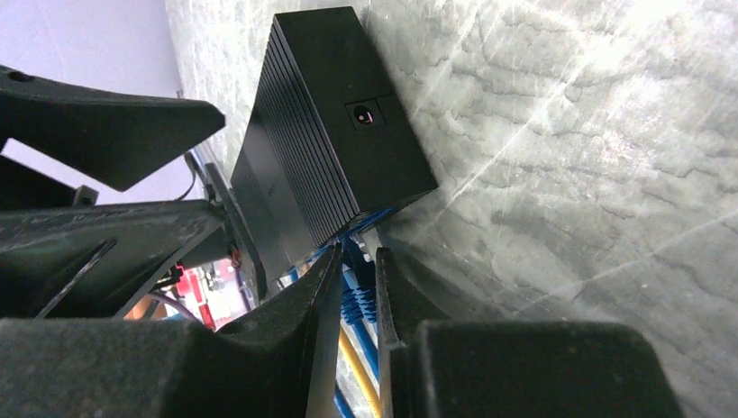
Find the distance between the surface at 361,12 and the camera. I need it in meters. Somewhere near 0.130 m.
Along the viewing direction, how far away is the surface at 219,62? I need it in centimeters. About 33.1 cm.
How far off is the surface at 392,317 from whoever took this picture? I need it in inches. I'd estimate 3.2 in.
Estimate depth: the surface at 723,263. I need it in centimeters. 6.1 cm or so.
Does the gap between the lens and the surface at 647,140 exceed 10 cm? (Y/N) N
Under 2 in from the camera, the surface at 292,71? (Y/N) N
